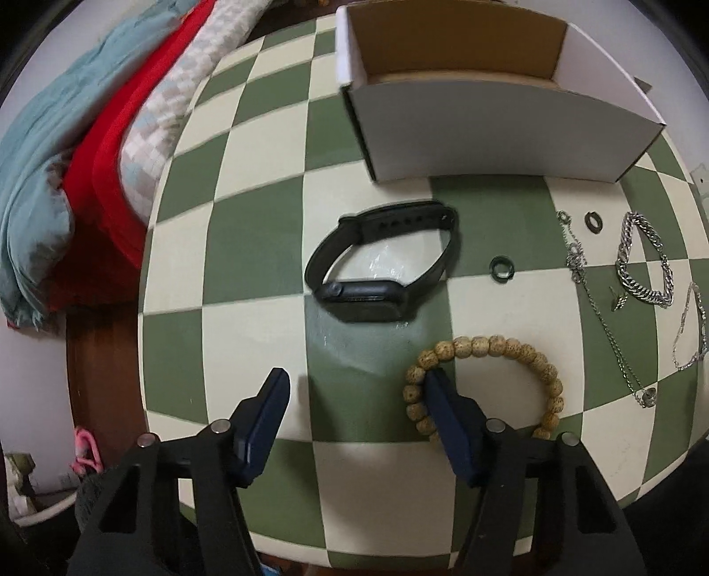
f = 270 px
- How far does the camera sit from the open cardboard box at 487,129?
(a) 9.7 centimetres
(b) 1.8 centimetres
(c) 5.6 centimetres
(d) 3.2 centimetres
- (a)
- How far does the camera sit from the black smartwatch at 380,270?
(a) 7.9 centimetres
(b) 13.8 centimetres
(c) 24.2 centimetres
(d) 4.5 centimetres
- (b)
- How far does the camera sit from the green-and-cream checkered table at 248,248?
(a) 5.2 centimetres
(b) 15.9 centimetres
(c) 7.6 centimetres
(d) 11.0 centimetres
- (b)
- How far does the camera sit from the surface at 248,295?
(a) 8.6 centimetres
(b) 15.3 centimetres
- (b)
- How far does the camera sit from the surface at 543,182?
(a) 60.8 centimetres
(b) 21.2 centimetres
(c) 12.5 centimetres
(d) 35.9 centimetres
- (c)
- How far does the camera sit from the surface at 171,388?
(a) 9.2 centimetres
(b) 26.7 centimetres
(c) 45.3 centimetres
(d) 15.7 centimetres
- (d)
